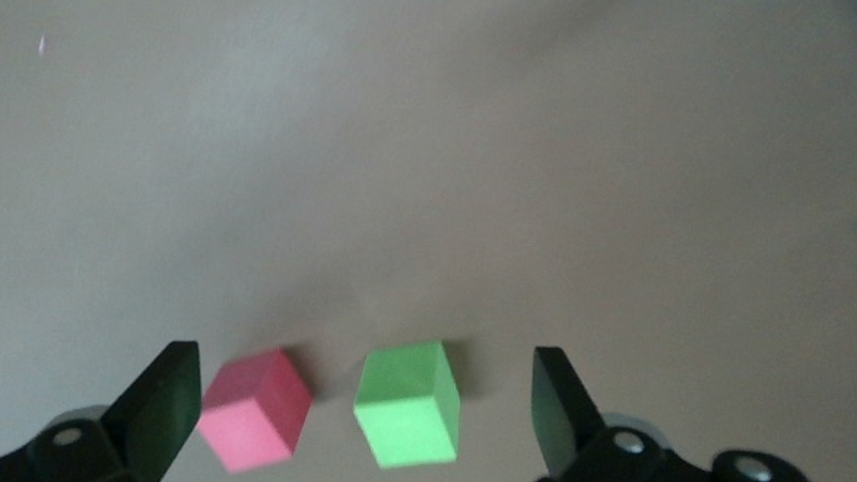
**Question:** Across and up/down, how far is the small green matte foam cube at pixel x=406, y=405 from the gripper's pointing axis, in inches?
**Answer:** Right by 0.5 in / down by 5.0 in

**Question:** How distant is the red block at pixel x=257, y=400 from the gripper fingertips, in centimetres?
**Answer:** 29.3 cm

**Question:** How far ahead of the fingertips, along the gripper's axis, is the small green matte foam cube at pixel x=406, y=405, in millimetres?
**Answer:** 220 mm

